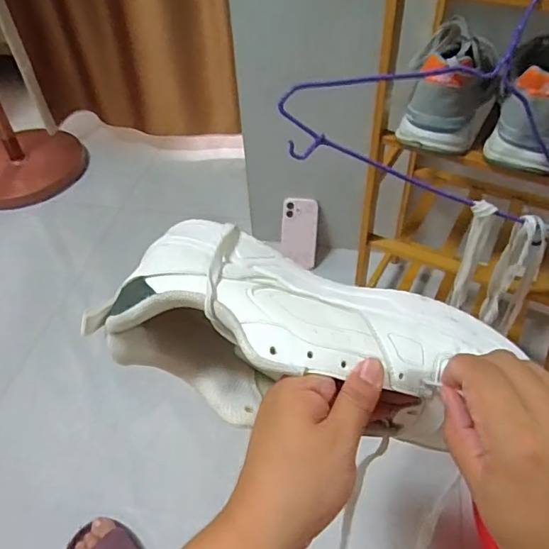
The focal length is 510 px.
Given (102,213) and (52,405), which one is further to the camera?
(102,213)

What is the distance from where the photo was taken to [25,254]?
4.335ft

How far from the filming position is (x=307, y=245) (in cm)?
111.5

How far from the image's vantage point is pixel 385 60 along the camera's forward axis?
0.60 meters

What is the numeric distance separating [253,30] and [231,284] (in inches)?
31.59

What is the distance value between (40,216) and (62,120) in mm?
319

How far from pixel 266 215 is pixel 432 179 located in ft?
1.17

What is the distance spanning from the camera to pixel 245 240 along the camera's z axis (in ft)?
1.20

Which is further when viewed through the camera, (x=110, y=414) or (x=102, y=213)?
(x=102, y=213)

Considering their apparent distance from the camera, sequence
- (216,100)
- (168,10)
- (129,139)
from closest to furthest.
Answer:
(168,10), (216,100), (129,139)

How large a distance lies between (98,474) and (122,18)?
3.517 feet

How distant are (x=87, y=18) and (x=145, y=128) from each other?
0.31 meters

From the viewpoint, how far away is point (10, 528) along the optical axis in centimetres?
77.5

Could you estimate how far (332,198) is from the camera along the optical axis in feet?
3.73

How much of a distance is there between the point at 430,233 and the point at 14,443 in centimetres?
88.5

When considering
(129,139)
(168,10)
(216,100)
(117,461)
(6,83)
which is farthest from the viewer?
(6,83)

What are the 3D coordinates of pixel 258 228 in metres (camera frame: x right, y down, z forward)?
(-0.036, -0.104, 1.127)

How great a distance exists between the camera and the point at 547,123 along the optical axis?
22.35 inches

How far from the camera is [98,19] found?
129.7 cm

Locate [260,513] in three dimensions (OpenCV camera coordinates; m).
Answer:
(-0.007, 0.115, 0.242)

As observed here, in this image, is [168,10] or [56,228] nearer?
[168,10]

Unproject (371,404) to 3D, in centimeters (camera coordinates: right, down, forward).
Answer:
(5.3, 7.1, 27.4)

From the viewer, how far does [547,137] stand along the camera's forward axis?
58.2cm
